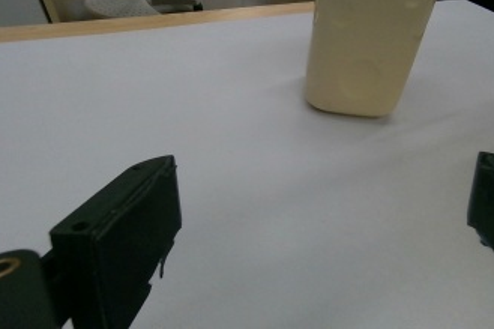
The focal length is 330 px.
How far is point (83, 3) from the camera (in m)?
1.603
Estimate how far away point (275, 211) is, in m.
0.208
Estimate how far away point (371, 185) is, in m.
0.233
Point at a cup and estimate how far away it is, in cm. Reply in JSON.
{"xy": [374, 2], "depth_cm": 21.9}
